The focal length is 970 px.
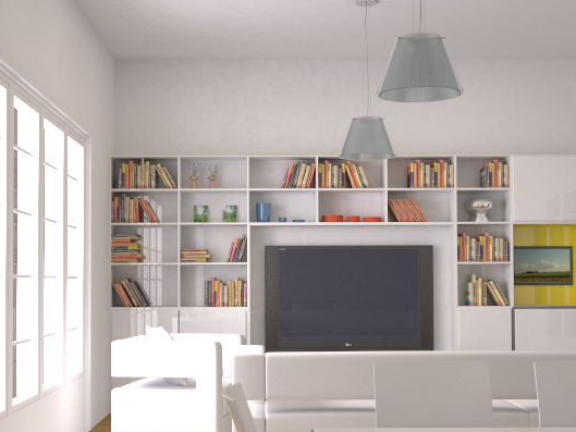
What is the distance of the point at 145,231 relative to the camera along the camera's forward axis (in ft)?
31.4

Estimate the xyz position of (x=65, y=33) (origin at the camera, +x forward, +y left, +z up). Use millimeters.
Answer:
(7260, 1668, 1371)

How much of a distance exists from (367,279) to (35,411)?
4182mm

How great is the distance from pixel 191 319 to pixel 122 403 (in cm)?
246

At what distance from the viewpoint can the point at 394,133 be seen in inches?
385

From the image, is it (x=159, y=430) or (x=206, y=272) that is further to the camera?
(x=206, y=272)

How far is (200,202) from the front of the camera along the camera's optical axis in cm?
959

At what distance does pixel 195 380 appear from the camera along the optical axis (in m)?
7.35

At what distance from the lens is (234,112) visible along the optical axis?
976 cm

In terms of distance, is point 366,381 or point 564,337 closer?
point 366,381

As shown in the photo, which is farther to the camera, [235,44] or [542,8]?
[235,44]

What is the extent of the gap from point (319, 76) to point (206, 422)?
430cm

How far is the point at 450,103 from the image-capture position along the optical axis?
32.2ft

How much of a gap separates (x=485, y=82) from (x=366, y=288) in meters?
2.42

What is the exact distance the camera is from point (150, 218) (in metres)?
9.34

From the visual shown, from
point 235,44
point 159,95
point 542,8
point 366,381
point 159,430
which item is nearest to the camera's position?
point 366,381

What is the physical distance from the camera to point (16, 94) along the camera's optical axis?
19.0 ft

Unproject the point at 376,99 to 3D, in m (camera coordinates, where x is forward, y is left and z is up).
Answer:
(9.80, -0.89, 1.17)

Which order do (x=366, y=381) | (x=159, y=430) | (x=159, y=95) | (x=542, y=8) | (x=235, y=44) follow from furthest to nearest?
(x=159, y=95) → (x=235, y=44) → (x=542, y=8) → (x=159, y=430) → (x=366, y=381)

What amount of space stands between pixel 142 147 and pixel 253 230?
4.59ft

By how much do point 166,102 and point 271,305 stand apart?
2.30 m

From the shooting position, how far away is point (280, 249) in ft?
31.2

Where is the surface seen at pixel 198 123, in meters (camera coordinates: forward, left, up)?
(9.73, 0.90, 0.93)
